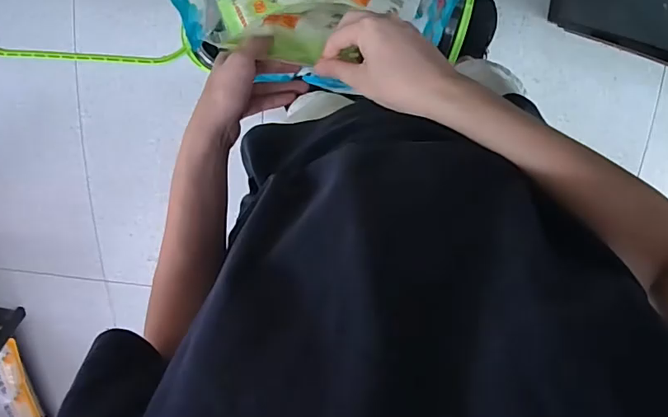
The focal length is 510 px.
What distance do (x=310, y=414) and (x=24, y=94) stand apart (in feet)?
5.750

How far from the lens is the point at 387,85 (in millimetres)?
403

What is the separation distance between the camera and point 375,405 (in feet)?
0.681

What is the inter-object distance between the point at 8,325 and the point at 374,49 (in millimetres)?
2145

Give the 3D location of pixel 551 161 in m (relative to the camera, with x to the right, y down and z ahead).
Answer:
(0.162, -0.037, 0.353)

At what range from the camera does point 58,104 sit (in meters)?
1.491

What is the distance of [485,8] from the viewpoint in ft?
4.081

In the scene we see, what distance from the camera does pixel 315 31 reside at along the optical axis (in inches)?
19.91

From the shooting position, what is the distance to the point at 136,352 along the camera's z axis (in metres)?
0.345

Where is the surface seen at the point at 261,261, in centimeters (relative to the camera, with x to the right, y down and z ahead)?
(-4.5, 3.3, 31.1)

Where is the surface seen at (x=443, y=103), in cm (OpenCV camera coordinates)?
(8.4, -8.3, 38.3)

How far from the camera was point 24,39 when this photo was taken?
4.569 feet

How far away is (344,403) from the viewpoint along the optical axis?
0.212 m

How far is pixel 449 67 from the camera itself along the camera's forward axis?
1.277 ft

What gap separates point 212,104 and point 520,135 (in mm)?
261
